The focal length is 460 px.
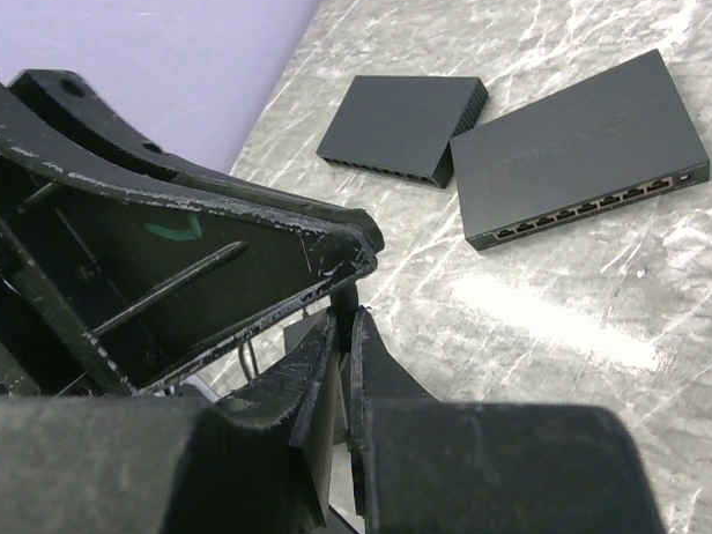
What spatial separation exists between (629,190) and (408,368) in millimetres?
203

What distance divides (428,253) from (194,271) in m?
0.285

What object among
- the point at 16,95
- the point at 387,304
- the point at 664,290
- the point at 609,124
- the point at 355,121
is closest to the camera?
the point at 16,95

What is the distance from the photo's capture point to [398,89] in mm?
451

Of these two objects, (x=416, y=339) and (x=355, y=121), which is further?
(x=355, y=121)

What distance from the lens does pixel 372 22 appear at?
0.560 m

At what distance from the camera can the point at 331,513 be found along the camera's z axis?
107 millimetres

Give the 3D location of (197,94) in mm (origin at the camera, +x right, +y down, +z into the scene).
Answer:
(-216, -235, 619)

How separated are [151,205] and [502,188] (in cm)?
28.0

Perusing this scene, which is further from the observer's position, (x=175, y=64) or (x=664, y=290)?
(x=175, y=64)

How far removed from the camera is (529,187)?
33.0 cm

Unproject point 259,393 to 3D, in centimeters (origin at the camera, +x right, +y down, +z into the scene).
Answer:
(-1.7, 2.3, 8.2)

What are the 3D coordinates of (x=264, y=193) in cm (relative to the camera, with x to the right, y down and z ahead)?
(-2.8, -2.2, 13.7)

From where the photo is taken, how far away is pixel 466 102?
393 mm

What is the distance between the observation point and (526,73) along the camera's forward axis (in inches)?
15.70

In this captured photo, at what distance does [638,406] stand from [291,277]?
246mm

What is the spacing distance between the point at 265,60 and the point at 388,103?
1.015 ft

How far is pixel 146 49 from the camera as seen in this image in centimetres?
56.1

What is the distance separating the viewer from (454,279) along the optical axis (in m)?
0.369

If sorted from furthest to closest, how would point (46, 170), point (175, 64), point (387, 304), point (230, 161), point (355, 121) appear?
point (230, 161), point (175, 64), point (355, 121), point (387, 304), point (46, 170)

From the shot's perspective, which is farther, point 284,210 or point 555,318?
point 555,318

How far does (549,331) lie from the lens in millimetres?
312

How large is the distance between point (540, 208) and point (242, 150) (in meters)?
0.443
